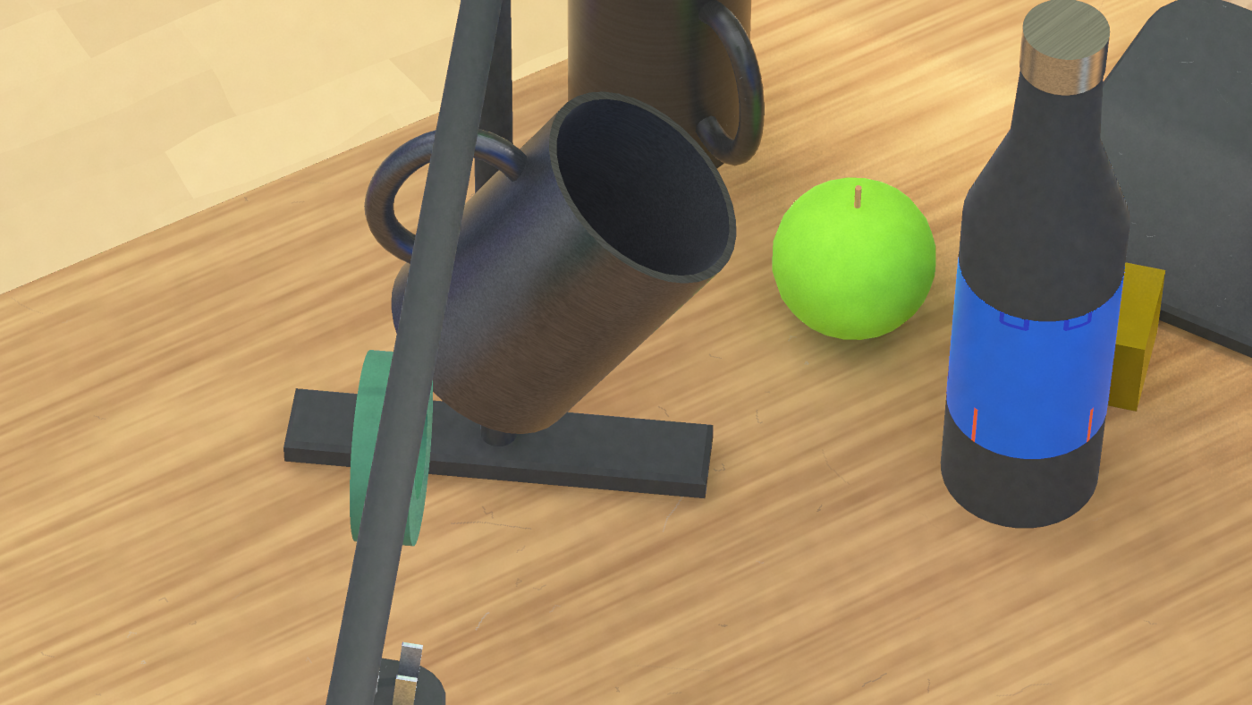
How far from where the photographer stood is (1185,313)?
72.31 inches

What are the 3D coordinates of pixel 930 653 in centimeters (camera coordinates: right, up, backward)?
(11.2, -11.0, -173.8)

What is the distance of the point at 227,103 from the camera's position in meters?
3.048

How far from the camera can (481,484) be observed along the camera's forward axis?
1.790 m

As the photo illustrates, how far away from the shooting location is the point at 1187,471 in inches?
70.75

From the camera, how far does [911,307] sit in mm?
1817

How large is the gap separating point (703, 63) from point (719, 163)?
62mm

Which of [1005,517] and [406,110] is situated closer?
[1005,517]

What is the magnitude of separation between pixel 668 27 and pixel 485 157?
27.1 centimetres

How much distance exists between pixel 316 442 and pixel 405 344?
1.027 ft

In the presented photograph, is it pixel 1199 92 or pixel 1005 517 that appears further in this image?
pixel 1199 92

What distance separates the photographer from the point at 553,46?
3.085m

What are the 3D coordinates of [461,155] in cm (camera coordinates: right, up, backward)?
(-5.3, 6.4, -153.7)

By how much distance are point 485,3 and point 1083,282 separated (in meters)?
0.248

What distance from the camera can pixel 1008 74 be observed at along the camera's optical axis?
1.939m

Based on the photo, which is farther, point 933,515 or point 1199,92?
point 1199,92

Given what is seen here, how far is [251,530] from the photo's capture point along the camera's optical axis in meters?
1.774
